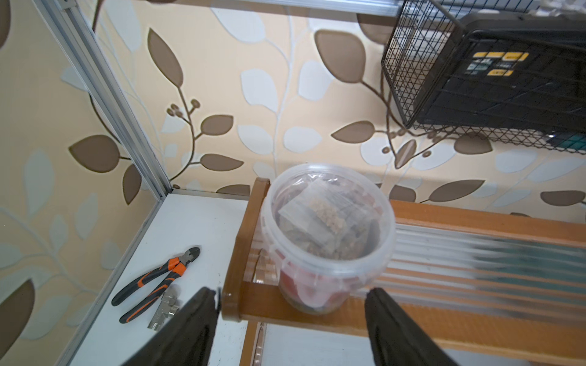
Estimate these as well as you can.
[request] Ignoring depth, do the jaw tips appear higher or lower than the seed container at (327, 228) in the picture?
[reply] Lower.
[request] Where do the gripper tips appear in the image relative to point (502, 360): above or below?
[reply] Above.
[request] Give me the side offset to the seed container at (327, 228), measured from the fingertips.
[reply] Right by 1.8cm.
